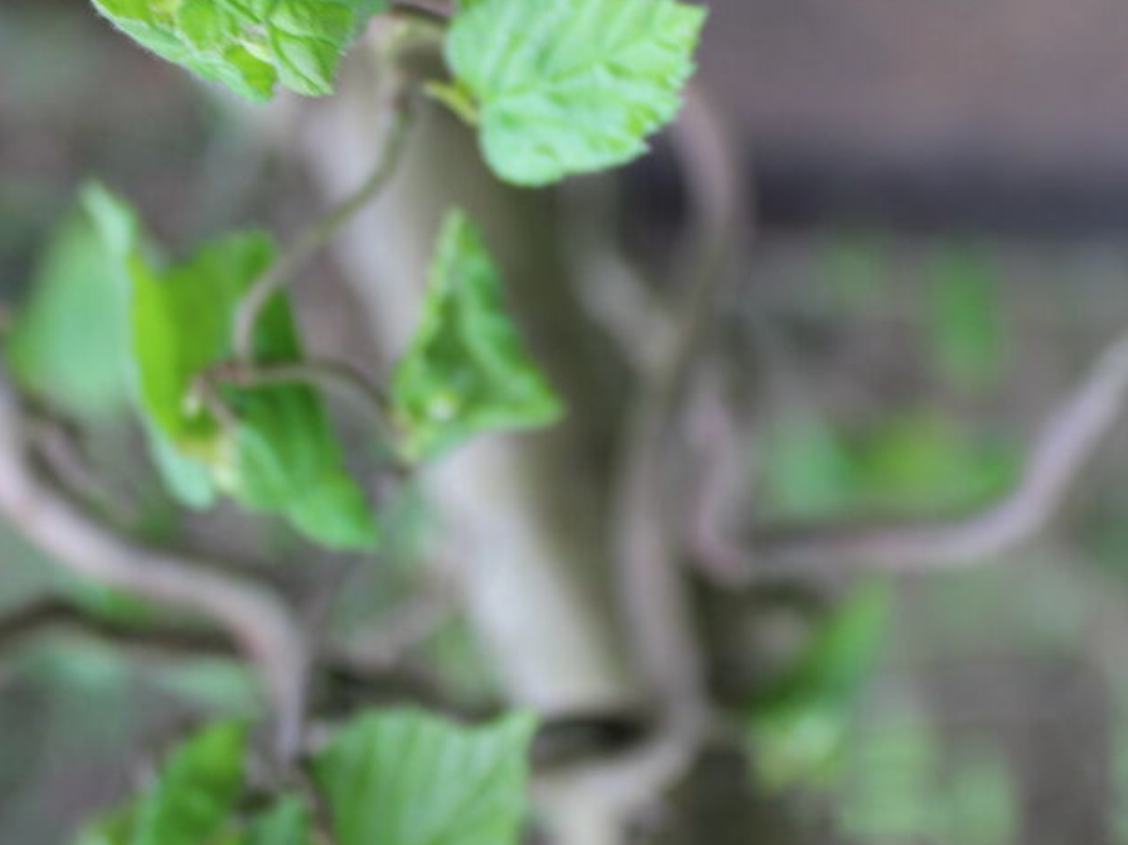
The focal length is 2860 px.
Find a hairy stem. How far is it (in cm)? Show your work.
Location: (323, 227)
Opposite edges: (234, 358), (412, 104)
Size in the image = √((412 - 234)² + (358 - 104)²) = 310 px
Physical size ≈ 3.9 cm
Distance from the camera = focal length × physical size / size in the image = 2860 × 3.9 / 310 = 36.0 cm
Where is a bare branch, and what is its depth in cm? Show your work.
Location: (670, 436)
Opposite edges: (675, 737), (706, 104)
Size in the image = √((706 - 675)² + (737 - 104)²) = 634 px
Physical size ≈ 10.9 cm
Distance from the camera = focal length × physical size / size in the image = 2860 × 10.9 / 634 = 49.2 cm
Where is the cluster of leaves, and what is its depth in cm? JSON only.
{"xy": [227, 338], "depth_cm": 37.3}
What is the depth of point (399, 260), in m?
0.54
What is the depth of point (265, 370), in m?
0.36
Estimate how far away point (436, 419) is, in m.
0.37
